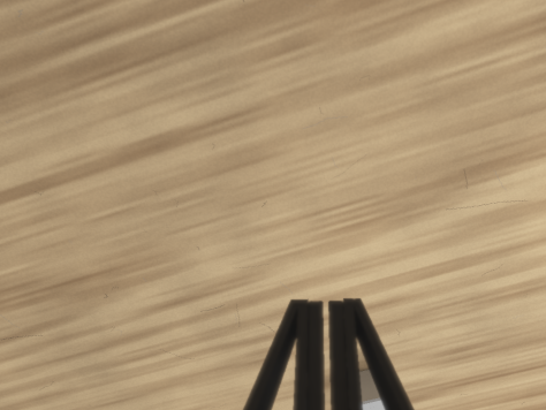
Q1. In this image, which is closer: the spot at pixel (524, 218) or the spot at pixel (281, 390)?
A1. spot at pixel (524, 218)

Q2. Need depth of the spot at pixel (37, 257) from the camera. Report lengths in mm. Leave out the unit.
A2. 216

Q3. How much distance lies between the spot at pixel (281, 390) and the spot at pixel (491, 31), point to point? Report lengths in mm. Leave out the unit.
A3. 175

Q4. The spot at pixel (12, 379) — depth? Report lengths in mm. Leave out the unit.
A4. 255

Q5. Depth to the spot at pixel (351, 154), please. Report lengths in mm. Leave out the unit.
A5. 186

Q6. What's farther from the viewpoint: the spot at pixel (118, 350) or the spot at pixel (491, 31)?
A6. spot at pixel (118, 350)

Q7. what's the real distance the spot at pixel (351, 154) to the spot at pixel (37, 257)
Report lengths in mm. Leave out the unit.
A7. 124

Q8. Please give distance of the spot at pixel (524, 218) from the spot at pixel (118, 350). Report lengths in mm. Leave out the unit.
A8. 174

